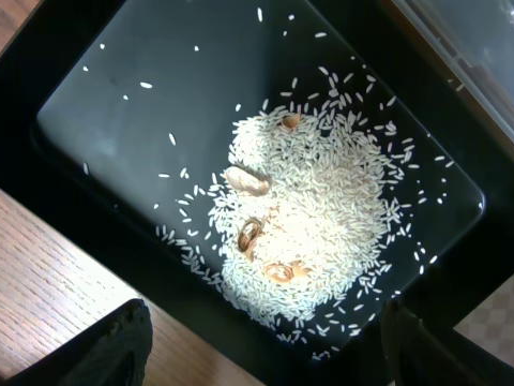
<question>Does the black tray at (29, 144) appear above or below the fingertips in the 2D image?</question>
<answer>In the 2D image, the black tray at (29, 144) is above the fingertips.</answer>
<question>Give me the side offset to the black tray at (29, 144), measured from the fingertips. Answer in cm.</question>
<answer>Should be 13.6 centimeters to the left.</answer>
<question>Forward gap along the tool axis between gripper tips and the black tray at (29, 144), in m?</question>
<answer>Roughly 0.121 meters.</answer>
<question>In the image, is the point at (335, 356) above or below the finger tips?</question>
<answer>In the image, the point at (335, 356) is below the finger tips.</answer>
